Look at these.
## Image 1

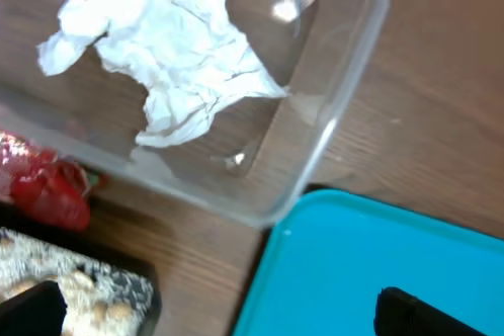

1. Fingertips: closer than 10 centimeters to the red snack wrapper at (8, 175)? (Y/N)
N
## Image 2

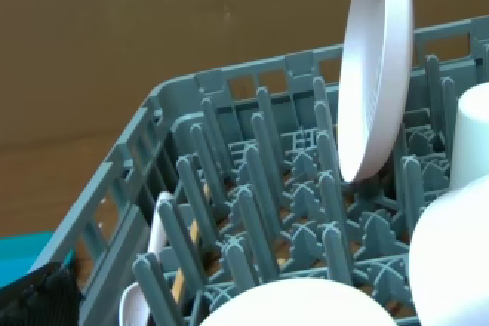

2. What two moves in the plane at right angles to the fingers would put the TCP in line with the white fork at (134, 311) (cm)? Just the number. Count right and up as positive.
-11.4, -18.3
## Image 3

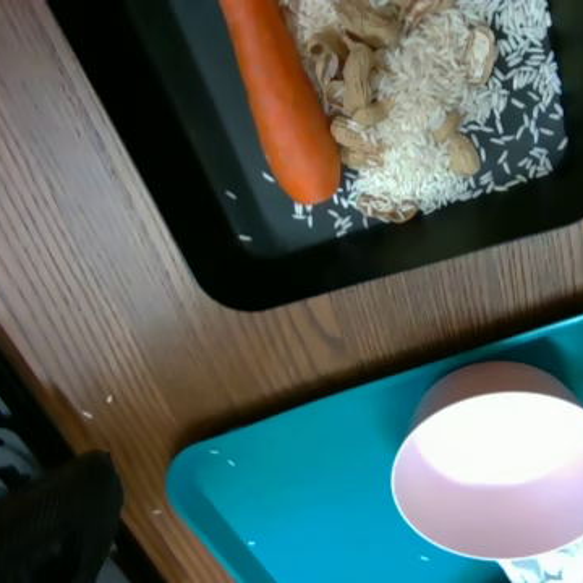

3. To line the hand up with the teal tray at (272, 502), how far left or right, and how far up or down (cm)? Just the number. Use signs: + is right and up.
-6.6, -21.4
